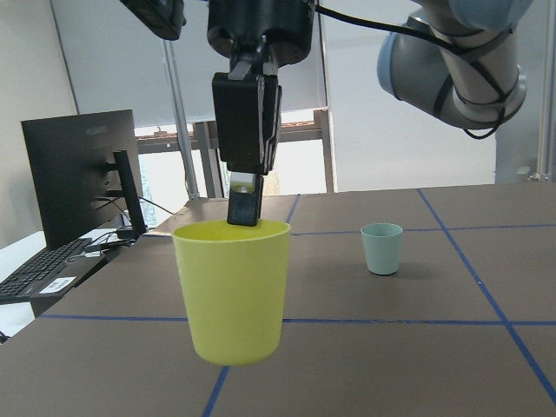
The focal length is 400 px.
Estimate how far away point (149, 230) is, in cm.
123.5
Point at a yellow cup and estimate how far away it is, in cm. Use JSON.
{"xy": [232, 267], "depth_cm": 26.6}
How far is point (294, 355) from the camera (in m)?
0.57
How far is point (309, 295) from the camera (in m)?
0.73
